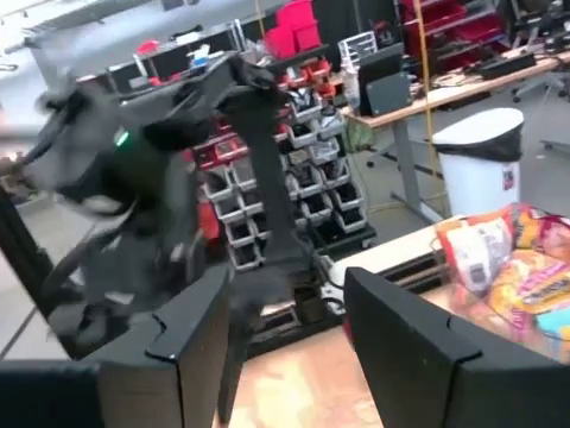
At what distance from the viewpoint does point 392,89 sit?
6.980 feet

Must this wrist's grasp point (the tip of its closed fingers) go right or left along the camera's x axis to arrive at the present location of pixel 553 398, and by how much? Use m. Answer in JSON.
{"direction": "right", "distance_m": 0.029}

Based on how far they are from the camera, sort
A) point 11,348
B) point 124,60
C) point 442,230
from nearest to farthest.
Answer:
point 442,230 < point 11,348 < point 124,60

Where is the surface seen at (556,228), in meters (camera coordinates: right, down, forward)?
(0.345, 0.019, 0.522)

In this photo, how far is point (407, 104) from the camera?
2167 millimetres

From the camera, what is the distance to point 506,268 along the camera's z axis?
0.552 meters

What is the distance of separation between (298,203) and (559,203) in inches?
58.04

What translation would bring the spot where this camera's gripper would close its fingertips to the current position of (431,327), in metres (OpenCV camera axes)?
(0.026, 0.001, -0.038)

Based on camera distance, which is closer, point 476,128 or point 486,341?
point 486,341

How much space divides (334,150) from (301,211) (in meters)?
0.395

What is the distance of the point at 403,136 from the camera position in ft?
8.268

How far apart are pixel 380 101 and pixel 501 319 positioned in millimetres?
1806

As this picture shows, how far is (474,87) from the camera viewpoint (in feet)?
6.972

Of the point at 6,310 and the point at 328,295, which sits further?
the point at 6,310

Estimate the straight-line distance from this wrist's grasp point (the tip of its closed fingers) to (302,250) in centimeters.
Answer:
47.6

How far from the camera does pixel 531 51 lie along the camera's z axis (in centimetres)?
225.2

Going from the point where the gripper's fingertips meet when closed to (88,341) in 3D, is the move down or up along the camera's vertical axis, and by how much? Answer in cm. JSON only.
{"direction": "down", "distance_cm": 7.3}

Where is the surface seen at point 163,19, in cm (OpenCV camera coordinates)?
(-146.4, -232.7, 447.6)

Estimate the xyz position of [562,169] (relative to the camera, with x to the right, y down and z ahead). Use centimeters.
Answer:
(177.8, -28.8, 264.2)

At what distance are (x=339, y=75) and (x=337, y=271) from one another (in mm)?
1849

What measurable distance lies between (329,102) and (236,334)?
2.058m

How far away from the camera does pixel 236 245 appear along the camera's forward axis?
2271 mm

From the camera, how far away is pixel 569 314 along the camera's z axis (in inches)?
15.26

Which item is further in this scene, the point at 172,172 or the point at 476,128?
the point at 476,128

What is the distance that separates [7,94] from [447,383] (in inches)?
225.63

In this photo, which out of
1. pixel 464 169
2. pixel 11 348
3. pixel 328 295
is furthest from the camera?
pixel 11 348

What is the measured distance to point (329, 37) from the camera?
15.193 feet
